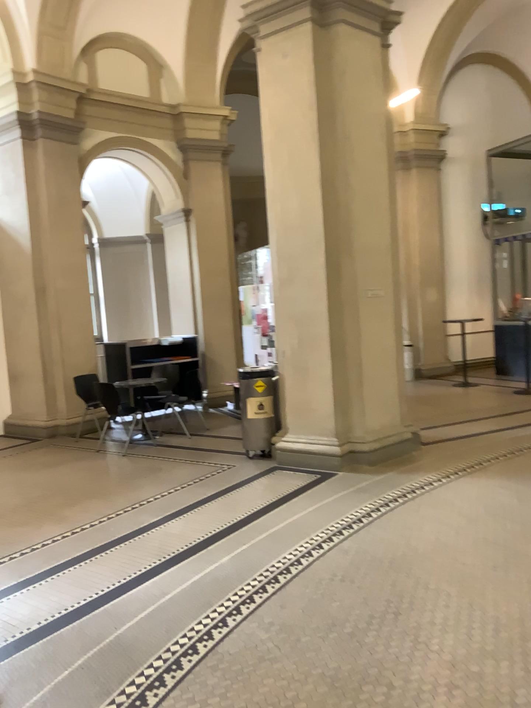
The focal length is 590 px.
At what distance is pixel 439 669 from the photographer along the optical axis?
2.38 metres

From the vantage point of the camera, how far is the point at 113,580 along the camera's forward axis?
3.38 metres

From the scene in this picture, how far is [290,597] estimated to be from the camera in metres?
3.04

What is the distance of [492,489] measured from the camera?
4473 mm

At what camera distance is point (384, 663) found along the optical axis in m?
2.44

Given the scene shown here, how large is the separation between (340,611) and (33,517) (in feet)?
9.00

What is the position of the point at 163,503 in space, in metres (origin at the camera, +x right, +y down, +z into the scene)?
(-0.82, 1.20, 4.70)

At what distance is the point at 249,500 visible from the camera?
464 cm

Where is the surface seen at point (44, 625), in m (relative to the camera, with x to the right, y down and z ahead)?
(-1.10, 1.35, 2.93)

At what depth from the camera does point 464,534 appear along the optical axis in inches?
146

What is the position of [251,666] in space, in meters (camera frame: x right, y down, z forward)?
(-0.06, 1.32, 2.48)

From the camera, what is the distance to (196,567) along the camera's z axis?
3.50 m

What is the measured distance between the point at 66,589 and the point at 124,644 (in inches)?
29.7

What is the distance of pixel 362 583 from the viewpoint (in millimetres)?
3141
